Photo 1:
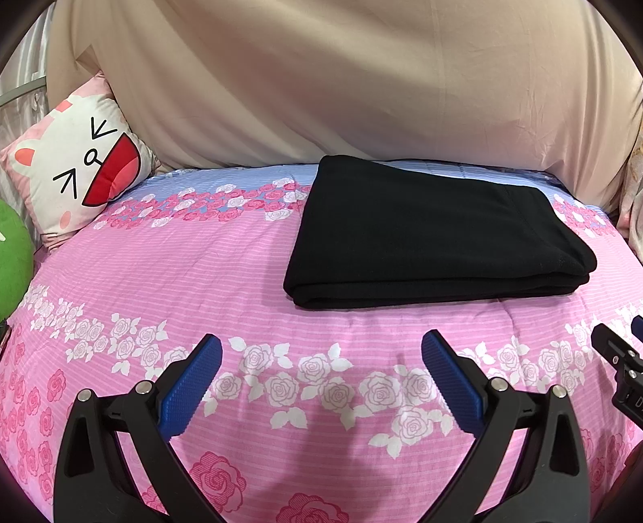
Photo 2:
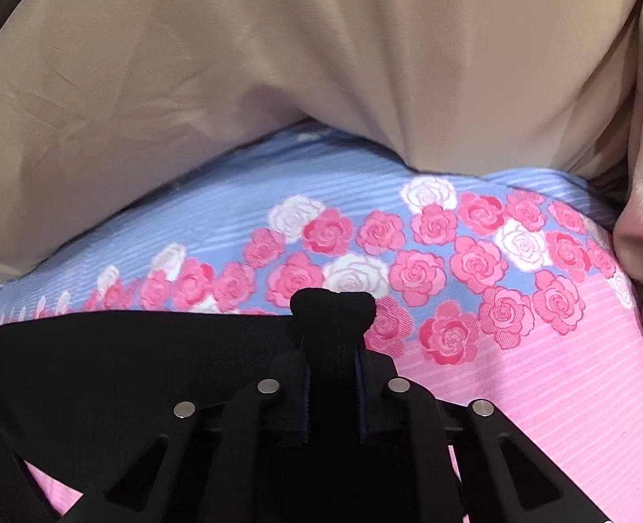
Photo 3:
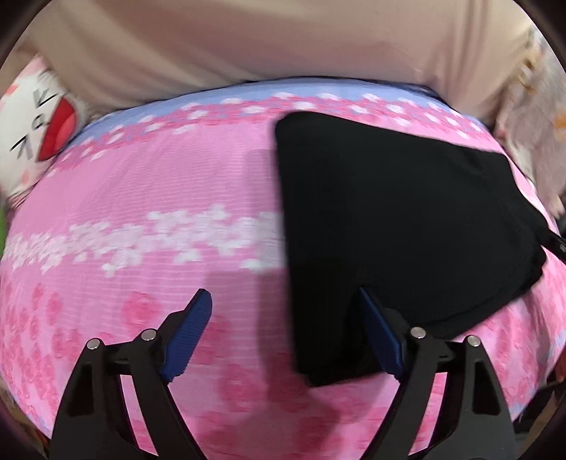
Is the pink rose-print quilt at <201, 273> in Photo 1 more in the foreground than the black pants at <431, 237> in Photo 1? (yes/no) no
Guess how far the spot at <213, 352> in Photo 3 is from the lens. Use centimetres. 12.6 cm
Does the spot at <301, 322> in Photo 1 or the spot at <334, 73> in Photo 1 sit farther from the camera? the spot at <334, 73> in Photo 1
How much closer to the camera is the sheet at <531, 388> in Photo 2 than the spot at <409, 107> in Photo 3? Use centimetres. 27.3 cm
